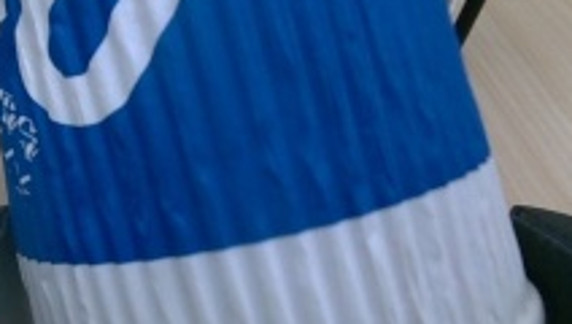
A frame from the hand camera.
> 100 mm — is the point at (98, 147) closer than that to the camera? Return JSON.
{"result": true}
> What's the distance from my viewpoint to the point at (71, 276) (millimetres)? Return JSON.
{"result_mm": 75}
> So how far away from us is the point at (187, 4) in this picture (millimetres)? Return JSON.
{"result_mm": 64}
